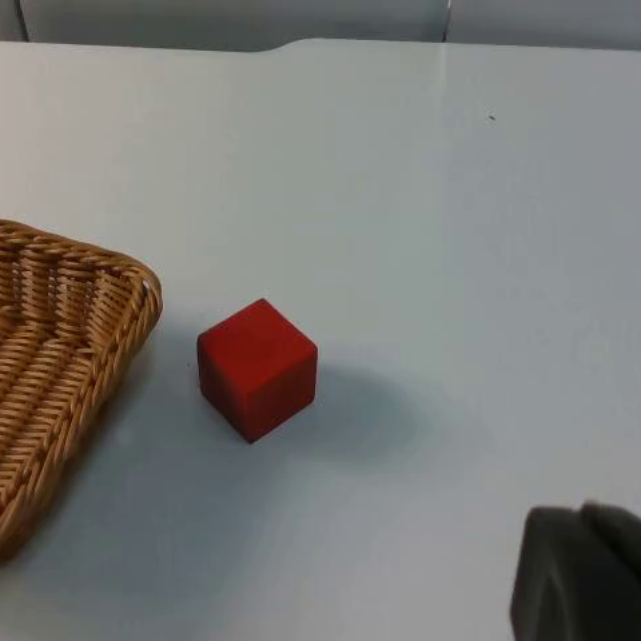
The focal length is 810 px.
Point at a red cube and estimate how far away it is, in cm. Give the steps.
Pixel: (258, 363)
Endpoints: (225, 320), (291, 416)
Apparent size = √((291 − 225)² + (416 − 320)²) = 116 px
Physical size ≈ 6.9 cm
Depth = focal length × physical size / apparent size = 810 × 6.9 / 116 = 48.2 cm
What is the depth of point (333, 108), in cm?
69.5
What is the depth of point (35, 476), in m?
0.396
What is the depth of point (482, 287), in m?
0.554
